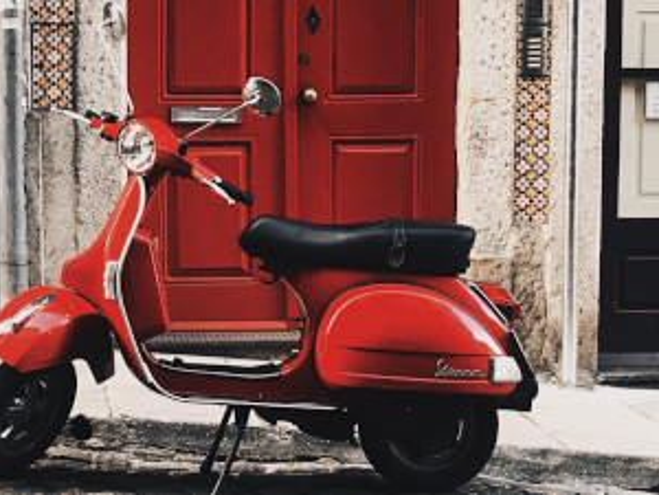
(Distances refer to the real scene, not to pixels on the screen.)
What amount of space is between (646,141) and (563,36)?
760 millimetres

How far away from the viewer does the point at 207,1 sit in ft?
29.0

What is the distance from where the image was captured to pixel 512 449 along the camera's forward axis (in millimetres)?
6753

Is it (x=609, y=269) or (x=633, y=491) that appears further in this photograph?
(x=609, y=269)

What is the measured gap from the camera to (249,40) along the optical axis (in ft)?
29.0

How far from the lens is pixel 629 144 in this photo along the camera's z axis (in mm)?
9188

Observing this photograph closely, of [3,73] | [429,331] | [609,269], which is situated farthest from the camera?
[609,269]

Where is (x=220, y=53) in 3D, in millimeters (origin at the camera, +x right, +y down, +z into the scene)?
(-505, -898, 8842)

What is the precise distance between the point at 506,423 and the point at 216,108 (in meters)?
2.34

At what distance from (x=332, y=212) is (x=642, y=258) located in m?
1.51

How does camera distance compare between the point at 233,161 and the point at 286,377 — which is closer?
the point at 286,377

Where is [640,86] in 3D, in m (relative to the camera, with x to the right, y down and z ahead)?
(1.49, -0.77, 9.17)

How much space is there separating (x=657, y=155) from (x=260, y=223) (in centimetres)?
370

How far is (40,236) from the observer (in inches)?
348

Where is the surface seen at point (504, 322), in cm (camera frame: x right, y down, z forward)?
(55, 24, 606)

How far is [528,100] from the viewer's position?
28.9 feet

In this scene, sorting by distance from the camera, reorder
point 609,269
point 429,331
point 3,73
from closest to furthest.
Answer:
point 429,331 < point 3,73 < point 609,269

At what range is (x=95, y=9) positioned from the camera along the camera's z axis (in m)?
8.73

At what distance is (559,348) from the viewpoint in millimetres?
8889

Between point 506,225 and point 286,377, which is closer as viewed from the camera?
point 286,377

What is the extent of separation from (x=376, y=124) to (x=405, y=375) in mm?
3179

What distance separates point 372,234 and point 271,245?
12.5 inches

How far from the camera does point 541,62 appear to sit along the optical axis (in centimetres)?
878
